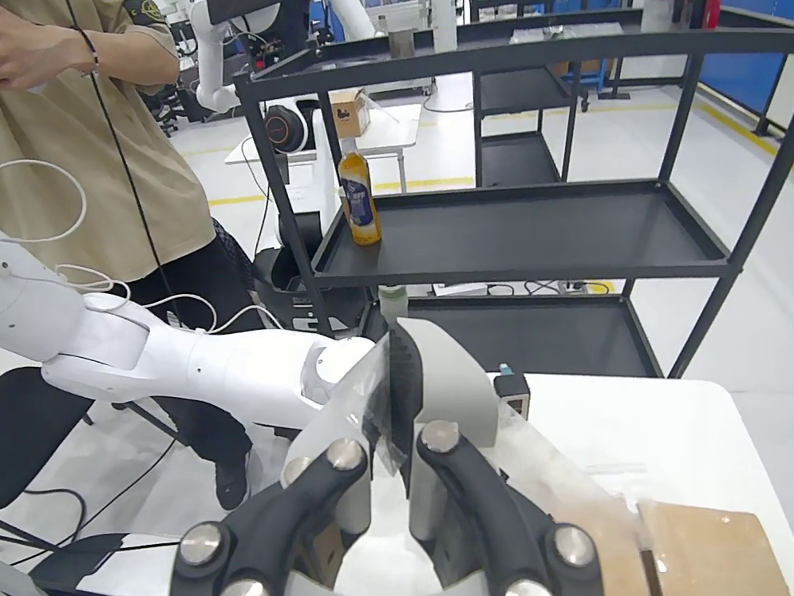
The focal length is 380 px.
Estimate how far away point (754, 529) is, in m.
0.310
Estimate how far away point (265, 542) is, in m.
0.065
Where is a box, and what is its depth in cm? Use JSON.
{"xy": [349, 108], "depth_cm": 164.7}
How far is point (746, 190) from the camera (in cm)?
206.1
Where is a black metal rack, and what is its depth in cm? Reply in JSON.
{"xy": [630, 231], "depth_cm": 75.0}
